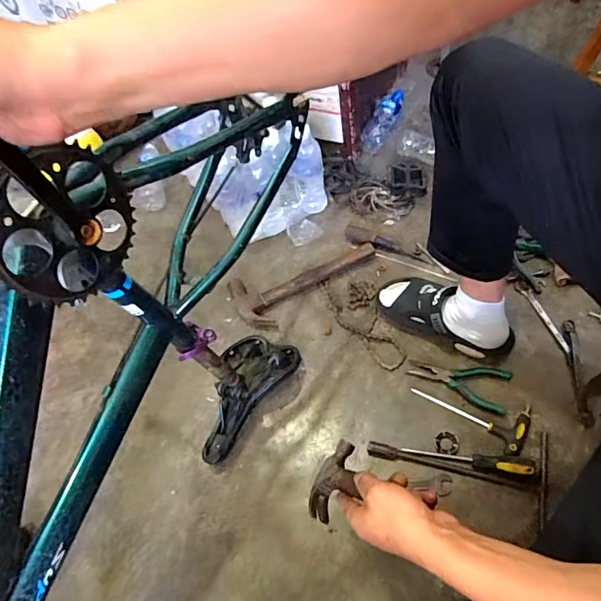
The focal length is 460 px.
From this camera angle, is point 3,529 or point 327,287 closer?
point 3,529

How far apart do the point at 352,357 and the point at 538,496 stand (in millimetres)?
400

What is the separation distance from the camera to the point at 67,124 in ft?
1.027

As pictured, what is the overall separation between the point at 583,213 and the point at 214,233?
78.2 centimetres

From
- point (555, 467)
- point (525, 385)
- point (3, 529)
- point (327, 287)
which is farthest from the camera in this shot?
point (327, 287)

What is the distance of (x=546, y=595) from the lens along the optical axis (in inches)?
12.75

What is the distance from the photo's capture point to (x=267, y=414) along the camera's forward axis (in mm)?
849

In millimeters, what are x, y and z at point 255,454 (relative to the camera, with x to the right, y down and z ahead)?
(-72, 272, 809)

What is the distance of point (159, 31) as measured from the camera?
28.7 cm

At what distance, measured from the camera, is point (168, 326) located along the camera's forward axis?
0.610 meters

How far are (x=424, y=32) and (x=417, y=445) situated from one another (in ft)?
2.116

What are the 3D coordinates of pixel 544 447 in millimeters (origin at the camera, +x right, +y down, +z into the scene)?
(413, 248, 714)

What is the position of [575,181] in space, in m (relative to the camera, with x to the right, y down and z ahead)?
(0.325, -0.139, 0.507)

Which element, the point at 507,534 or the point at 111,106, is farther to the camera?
the point at 507,534

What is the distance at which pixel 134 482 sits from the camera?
0.818 m

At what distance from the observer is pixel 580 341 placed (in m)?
0.814

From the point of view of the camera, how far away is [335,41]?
28.8 cm

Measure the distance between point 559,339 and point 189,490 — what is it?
0.726 metres

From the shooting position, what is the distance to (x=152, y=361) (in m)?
0.617

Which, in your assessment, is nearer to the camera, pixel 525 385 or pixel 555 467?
pixel 555 467

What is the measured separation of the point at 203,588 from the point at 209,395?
31.6 centimetres

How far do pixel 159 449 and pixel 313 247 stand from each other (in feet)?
1.700

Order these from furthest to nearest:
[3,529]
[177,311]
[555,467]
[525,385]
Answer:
[525,385] > [555,467] > [177,311] > [3,529]
